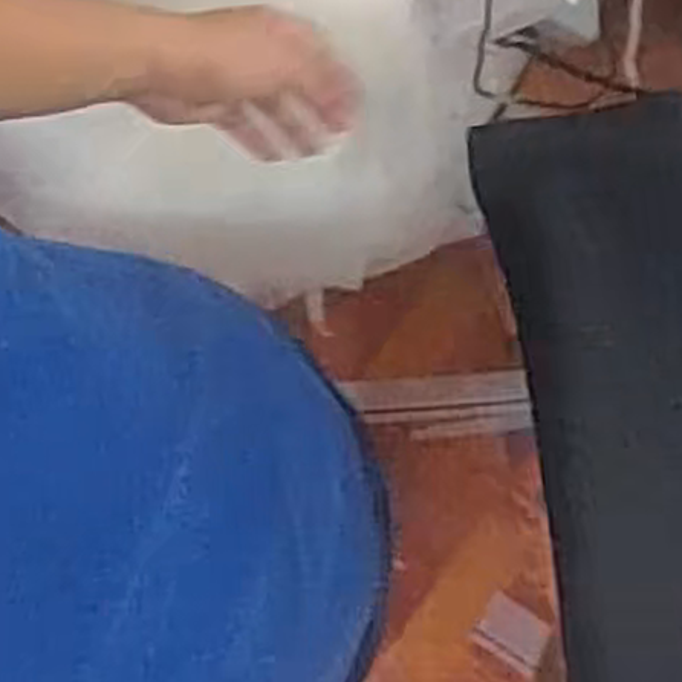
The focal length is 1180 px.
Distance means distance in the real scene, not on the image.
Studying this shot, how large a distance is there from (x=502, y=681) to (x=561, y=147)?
0.99 m

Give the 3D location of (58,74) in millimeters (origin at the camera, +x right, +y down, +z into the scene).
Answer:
(-141, -133, 575)

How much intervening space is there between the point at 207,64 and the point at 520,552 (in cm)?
99.3

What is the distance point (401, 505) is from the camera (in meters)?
1.49

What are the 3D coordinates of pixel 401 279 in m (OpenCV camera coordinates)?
(0.074, -0.078, 1.458)

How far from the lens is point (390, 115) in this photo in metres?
1.06

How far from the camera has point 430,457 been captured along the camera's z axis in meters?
1.49

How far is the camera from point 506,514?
1.49m

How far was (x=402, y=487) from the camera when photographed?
58.56 inches

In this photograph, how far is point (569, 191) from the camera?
614 millimetres

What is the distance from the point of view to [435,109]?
1.05 m

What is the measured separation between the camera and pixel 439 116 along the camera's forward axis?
41.41 inches

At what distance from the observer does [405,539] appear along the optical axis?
149.1cm

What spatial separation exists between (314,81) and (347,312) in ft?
2.61

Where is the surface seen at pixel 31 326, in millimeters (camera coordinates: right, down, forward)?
(-97, -5, 370)
